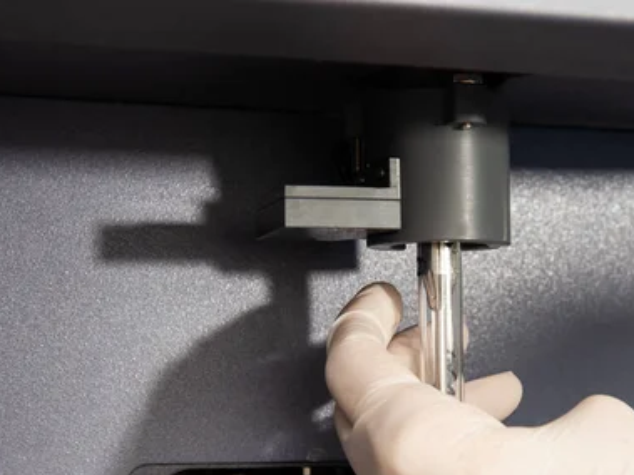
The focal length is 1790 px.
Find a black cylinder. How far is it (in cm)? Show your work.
Location: (444, 163)
Edges: (415, 89), (475, 246)
Size in pixels = sqrt((475 - 415)**2 + (246 - 89)**2) = 168 px
Actual size ~ 6.6 cm
Distance = focal length * actual size / size in pixels = 1790 * 6.6 / 168 = 70.3 cm
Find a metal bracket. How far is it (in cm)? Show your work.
Location: (337, 209)
Edges: (261, 219), (400, 201)
Size in pixels = sqrt((400 - 261)**2 + (219 - 201)**2) = 140 px
Actual size ~ 5.4 cm
Distance = focal length * actual size / size in pixels = 1790 * 5.4 / 140 = 69.0 cm
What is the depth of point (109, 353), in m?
0.760
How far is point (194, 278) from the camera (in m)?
0.770
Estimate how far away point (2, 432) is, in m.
0.748
